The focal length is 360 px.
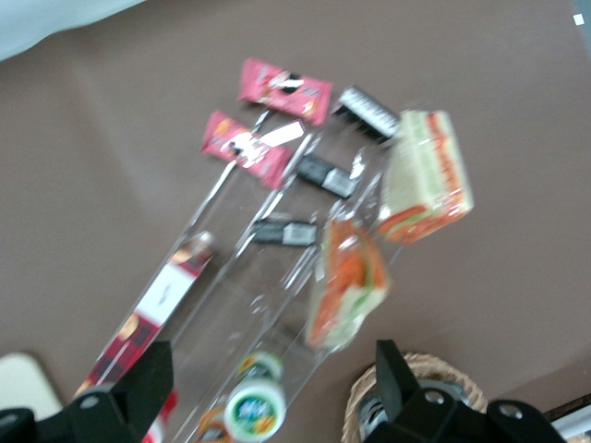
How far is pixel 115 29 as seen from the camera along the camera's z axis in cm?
52.3

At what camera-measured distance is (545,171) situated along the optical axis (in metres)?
0.563

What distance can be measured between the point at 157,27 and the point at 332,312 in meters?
0.485

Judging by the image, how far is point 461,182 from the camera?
12.62 inches

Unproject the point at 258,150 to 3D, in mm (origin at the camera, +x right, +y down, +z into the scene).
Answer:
(-56, -96, 480)

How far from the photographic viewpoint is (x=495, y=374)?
23.11 inches

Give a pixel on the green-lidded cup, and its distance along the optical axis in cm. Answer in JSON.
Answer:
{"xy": [254, 406], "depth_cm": 33.7}

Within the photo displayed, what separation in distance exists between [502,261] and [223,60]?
1.777ft

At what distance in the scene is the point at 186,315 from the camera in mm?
555

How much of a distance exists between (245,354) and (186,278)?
0.634 feet

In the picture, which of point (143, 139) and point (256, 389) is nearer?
point (256, 389)

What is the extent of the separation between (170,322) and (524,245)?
22.80 inches

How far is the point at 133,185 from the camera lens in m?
0.541

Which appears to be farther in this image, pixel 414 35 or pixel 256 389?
pixel 414 35

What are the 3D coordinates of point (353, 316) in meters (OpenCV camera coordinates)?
(0.052, 0.091, 0.342)

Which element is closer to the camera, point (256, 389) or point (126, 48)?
point (256, 389)

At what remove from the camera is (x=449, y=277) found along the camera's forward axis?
571 mm

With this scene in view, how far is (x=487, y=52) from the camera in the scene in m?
0.546
